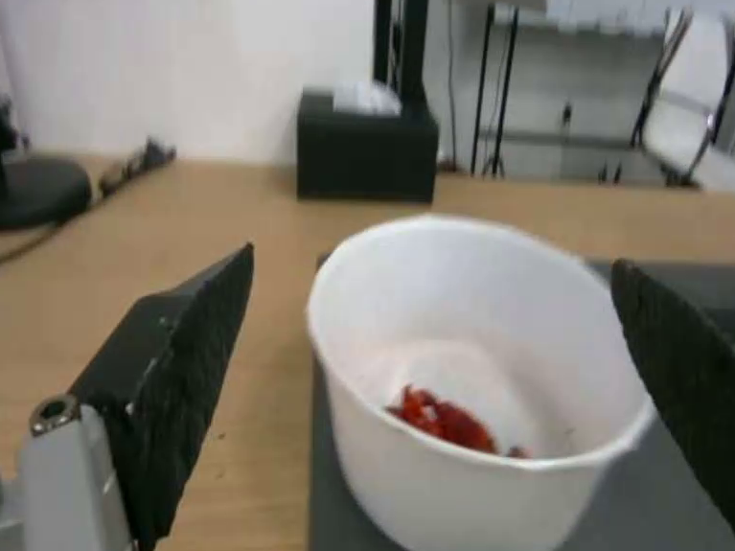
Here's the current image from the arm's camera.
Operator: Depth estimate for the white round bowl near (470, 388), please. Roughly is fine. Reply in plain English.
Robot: Along the camera's viewing axis, the white round bowl near (470, 388) is 40 cm out.
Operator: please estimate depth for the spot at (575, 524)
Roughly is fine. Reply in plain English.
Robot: The spot at (575, 524) is at a depth of 28 cm.
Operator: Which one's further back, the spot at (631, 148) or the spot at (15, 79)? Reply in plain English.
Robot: Of the spot at (631, 148) and the spot at (15, 79), the one with the larger depth is the spot at (631, 148).
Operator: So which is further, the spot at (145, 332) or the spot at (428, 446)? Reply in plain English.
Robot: Comparing the spot at (145, 332) with the spot at (428, 446), the object at greater depth is the spot at (428, 446).
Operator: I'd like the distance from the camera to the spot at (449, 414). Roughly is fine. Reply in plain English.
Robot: From the viewpoint of this photo, the spot at (449, 414) is 33 cm away.
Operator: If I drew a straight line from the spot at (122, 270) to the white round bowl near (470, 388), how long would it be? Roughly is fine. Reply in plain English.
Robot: Taking depth into account, the spot at (122, 270) and the white round bowl near (470, 388) are 37 cm apart.
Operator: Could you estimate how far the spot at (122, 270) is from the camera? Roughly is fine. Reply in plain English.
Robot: The distance between the lens and the spot at (122, 270) is 51 cm.
